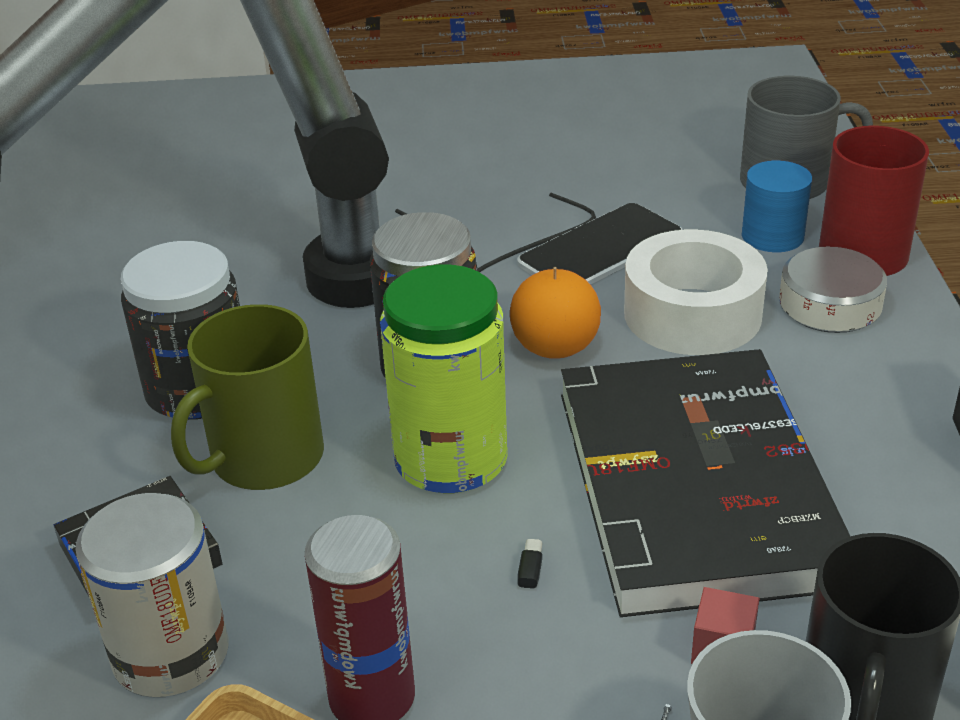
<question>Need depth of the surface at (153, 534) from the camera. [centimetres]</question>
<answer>78.0</answer>
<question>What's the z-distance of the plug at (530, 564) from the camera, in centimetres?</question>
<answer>88.7</answer>
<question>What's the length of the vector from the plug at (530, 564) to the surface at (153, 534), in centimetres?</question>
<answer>25.1</answer>
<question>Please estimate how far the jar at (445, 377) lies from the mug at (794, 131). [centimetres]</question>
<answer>50.7</answer>
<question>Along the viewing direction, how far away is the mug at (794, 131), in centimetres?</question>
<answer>122.1</answer>
